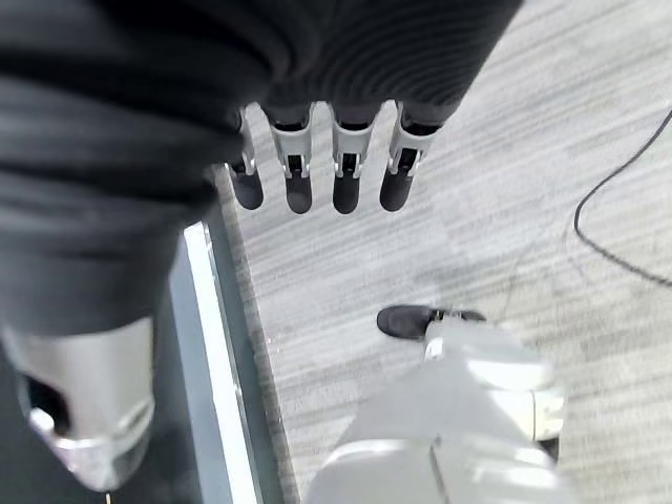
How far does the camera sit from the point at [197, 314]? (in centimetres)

approx. 67.2 centimetres

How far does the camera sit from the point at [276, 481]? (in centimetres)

approx. 62.5 centimetres

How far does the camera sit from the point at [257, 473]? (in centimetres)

approx. 59.2 centimetres

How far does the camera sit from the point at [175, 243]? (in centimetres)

approx. 6.5 centimetres

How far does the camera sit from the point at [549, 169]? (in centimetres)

approx. 58.3 centimetres

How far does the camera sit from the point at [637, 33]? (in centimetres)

approx. 56.4 centimetres

